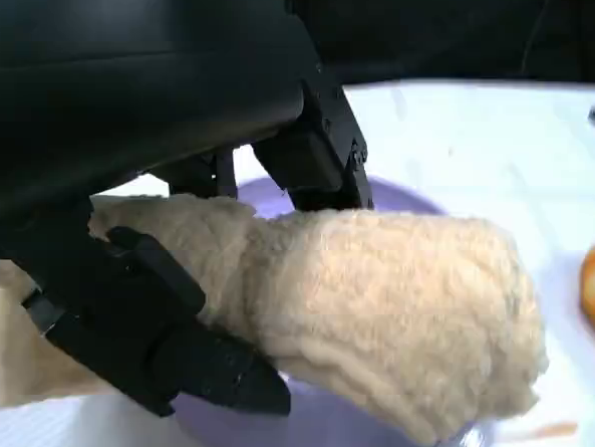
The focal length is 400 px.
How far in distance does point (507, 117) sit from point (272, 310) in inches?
15.34

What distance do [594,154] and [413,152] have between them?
160mm

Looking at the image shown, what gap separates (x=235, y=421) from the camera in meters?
0.170

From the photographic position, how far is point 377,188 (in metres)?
0.284

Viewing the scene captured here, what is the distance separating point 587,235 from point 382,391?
253 mm

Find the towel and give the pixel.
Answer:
(384, 313)

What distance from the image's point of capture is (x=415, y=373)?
0.311ft

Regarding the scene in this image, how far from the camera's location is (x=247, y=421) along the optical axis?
0.171 m

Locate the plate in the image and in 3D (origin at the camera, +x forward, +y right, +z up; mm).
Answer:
(314, 419), at (178, 8, -89)

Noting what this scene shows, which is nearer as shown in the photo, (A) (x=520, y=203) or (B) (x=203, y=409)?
(B) (x=203, y=409)

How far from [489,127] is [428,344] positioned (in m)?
0.350

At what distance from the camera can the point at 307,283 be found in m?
0.100

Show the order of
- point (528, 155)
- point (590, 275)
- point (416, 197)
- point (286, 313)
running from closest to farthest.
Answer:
point (286, 313) < point (590, 275) < point (416, 197) < point (528, 155)

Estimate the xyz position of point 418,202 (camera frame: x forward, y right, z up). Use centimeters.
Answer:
(26.8, 8.3, 1.4)

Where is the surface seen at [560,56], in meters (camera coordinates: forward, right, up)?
(0.660, 0.455, 0.290)

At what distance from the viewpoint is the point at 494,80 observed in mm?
709

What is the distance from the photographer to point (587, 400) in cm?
18.7

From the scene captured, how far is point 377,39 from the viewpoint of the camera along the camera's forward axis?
28.21 inches

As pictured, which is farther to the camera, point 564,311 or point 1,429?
point 564,311
